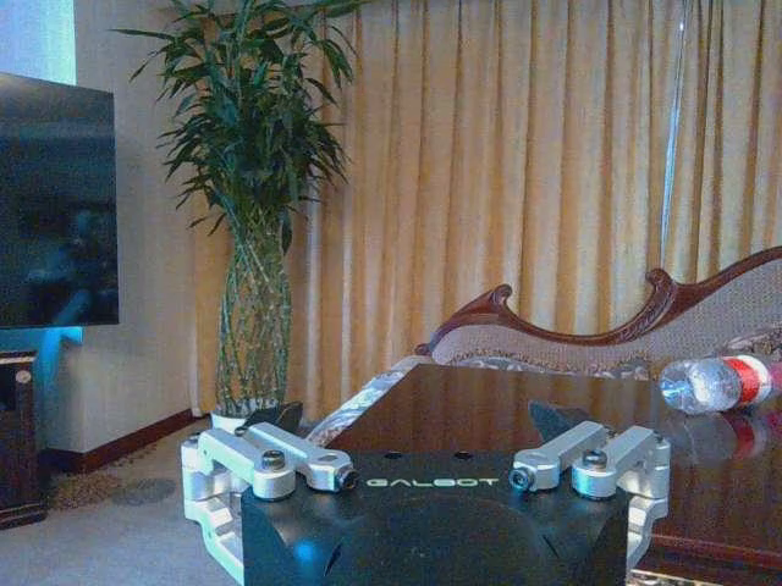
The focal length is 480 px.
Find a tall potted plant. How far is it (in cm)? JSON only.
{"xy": [251, 139], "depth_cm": 187.4}
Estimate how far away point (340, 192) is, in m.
2.597
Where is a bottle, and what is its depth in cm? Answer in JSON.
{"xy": [701, 385], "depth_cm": 54.1}
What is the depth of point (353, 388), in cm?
256.4
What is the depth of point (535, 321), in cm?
237.5
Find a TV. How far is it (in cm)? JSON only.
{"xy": [58, 176], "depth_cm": 183.9}
